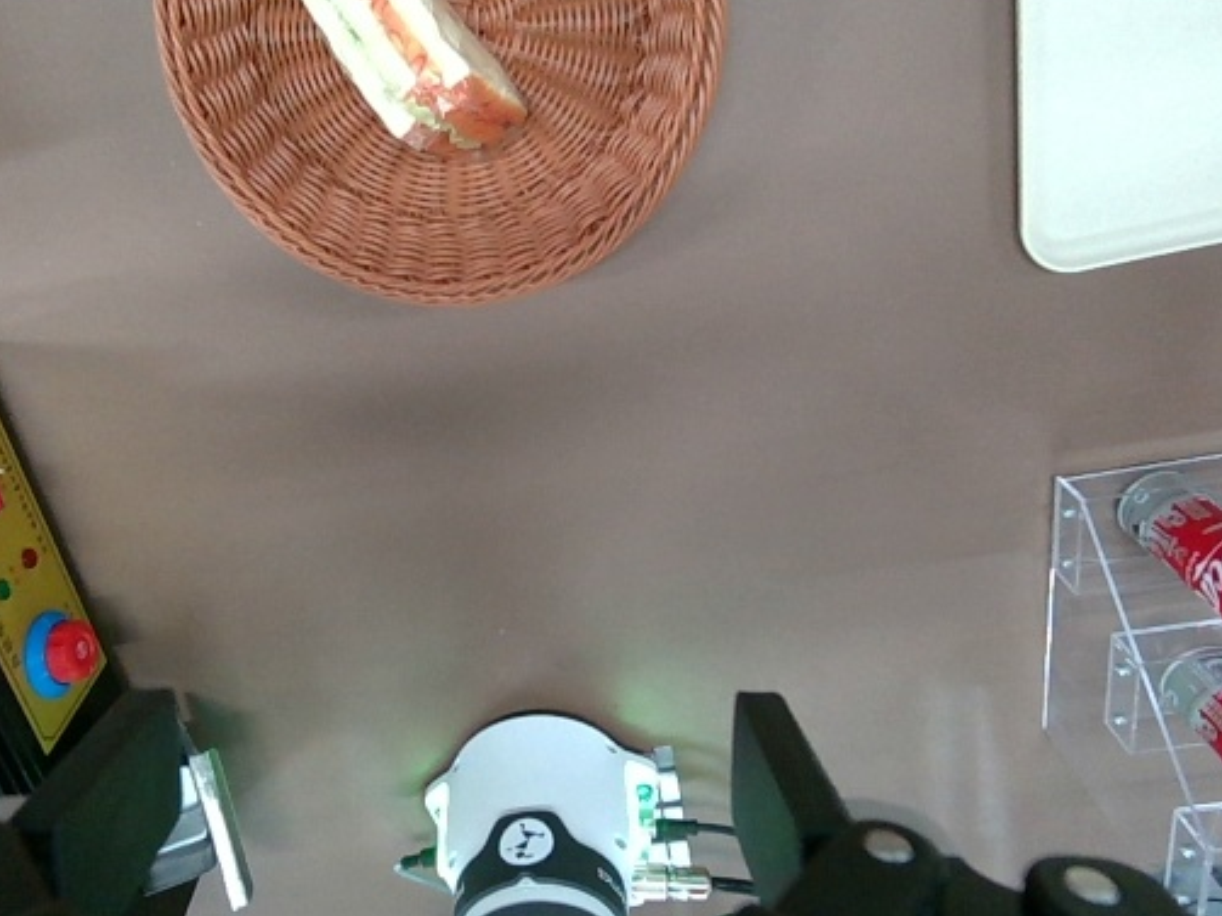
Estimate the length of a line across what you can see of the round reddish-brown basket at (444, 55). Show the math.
Real size ≈ 28.9 cm
Endpoints: (163, 55), (720, 55)
Apparent size = 720 − 163 = 557 px
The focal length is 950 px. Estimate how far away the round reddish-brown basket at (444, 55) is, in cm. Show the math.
Distance = focal length × real size / apparent size = 950 × 28.9 / 557 = 49.3 cm
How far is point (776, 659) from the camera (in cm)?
71.3
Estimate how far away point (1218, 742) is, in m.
0.581
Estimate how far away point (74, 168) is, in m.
0.567
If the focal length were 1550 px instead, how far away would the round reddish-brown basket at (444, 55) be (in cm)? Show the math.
Distance = focal length × real size / apparent size = 1550 × 28.9 / 557 = 80.4 cm
